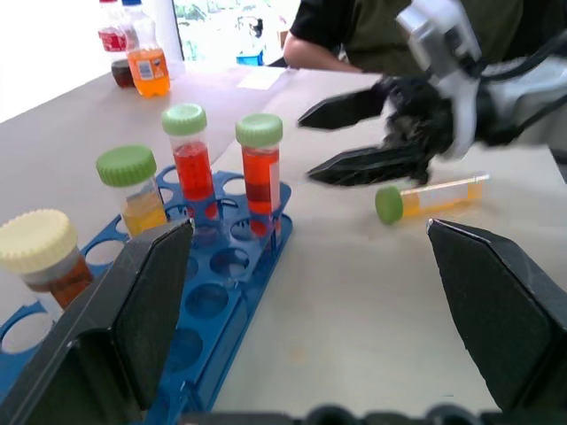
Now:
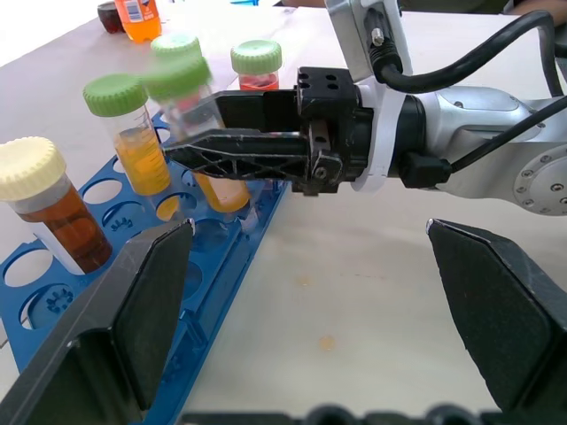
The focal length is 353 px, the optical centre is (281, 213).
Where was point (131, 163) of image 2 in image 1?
[135, 225]
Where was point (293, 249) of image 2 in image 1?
[292, 311]
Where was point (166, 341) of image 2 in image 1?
on the gripper
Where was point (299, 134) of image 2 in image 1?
moved
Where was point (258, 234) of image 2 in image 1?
[257, 296]
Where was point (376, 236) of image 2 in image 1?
[373, 300]
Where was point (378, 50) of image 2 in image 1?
moved
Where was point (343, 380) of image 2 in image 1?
out of view
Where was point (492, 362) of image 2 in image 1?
on the gripper
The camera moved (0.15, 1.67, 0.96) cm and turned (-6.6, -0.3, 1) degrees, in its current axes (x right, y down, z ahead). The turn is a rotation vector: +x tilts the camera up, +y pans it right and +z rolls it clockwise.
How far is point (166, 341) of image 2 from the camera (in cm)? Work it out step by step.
Same point in image 1: it moves with the camera, so can't triangulate
Estimated depth: about 8.0 cm
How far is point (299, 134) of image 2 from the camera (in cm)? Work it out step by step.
Same point in image 1: it moved, so can't triangulate
Estimated depth: about 17.4 cm
